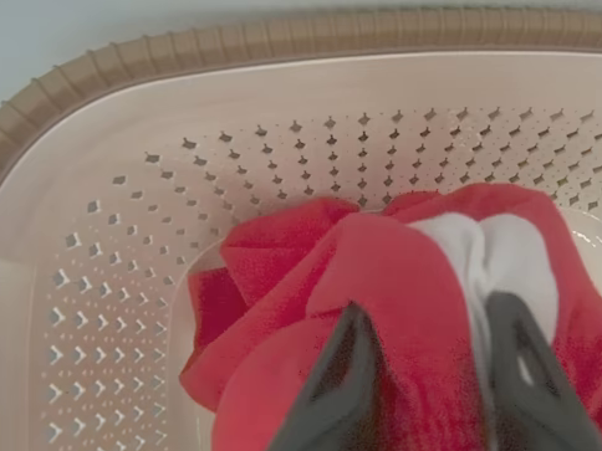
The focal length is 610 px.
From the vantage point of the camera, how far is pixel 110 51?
0.581ft

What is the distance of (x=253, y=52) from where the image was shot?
177 millimetres

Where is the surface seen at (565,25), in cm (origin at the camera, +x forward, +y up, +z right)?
(16.6, 5.9, 7.7)

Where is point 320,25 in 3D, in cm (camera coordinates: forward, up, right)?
(17.5, 5.7, 0.6)

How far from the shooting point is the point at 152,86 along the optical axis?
0.586 feet

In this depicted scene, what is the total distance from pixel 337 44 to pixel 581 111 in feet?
0.285

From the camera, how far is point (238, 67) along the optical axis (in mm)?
177

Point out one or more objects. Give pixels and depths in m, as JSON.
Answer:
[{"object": "basket", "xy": [387, 26], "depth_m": 0.173}]

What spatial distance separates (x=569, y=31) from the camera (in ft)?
0.542

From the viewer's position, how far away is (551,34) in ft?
0.546

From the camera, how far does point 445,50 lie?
0.170 meters

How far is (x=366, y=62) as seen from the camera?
0.572 ft
